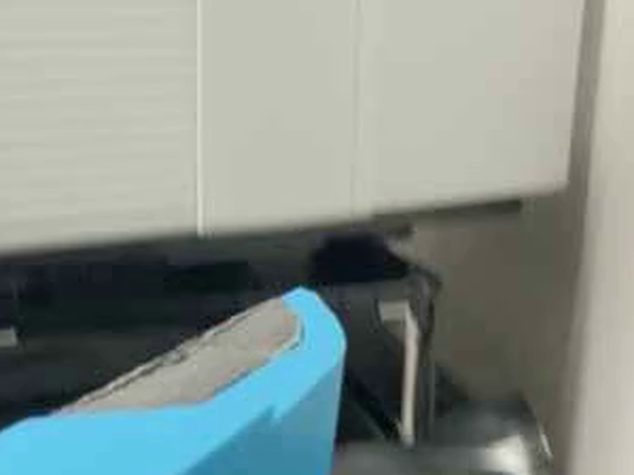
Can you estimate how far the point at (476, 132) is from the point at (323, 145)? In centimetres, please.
about 6.8 cm
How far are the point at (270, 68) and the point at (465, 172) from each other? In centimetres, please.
about 9.9 cm
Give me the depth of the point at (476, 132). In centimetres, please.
about 40.0 cm
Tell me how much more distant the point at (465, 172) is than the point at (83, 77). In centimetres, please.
about 8.4 cm
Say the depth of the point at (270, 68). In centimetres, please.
about 35.2 cm
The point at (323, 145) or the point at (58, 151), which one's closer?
the point at (58, 151)
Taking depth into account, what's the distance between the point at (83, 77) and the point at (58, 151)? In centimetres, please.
about 2.7 cm
